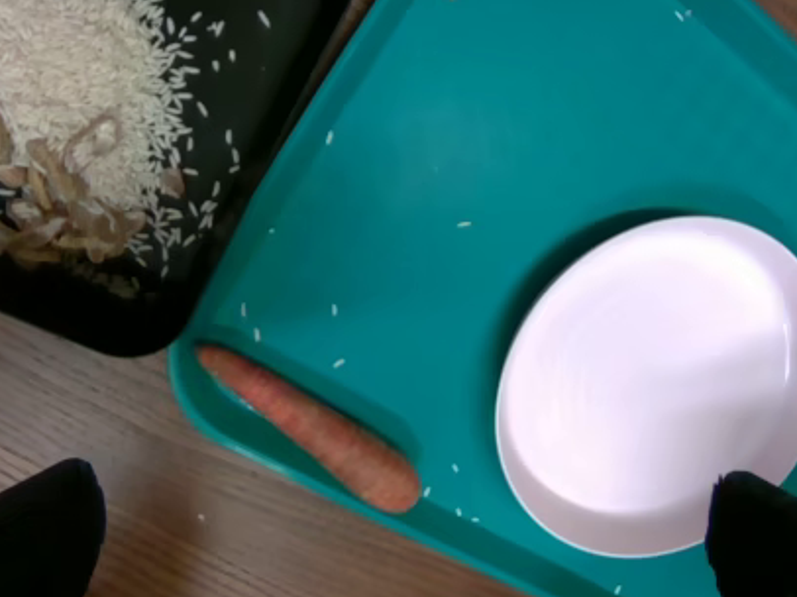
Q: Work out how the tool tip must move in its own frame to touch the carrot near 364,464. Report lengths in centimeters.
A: left: 2.0, down: 13.8 and forward: 15.5
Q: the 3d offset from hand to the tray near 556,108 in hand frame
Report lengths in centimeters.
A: right: 6.9, up: 1.0 and forward: 22.6
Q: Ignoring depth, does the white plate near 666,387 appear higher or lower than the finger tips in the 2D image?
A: higher
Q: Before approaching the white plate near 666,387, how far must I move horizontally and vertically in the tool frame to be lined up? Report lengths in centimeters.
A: right: 13.9 and down: 13.4
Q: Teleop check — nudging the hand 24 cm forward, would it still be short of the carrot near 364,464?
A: no
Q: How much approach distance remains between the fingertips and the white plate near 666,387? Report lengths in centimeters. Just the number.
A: 20.9
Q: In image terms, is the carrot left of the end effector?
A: yes
